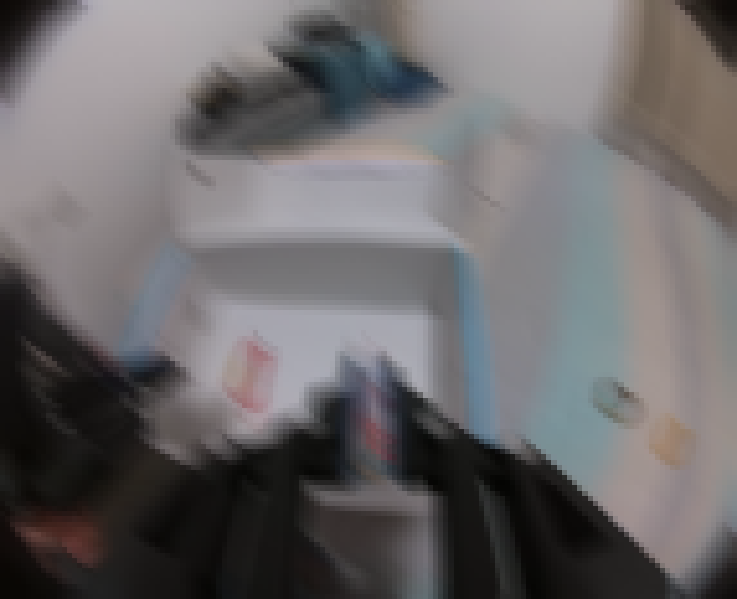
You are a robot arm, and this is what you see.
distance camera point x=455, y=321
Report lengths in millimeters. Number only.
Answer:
291
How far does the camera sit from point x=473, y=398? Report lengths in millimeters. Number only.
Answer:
190
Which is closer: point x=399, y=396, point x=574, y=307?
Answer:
point x=399, y=396
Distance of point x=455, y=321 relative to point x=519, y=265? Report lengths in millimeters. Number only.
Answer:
199
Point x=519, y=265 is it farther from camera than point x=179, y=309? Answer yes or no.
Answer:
Yes.
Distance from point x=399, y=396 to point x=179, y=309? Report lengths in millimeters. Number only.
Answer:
324
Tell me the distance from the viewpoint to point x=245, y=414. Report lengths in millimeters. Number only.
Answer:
291
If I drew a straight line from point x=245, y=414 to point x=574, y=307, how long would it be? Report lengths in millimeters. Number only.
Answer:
476
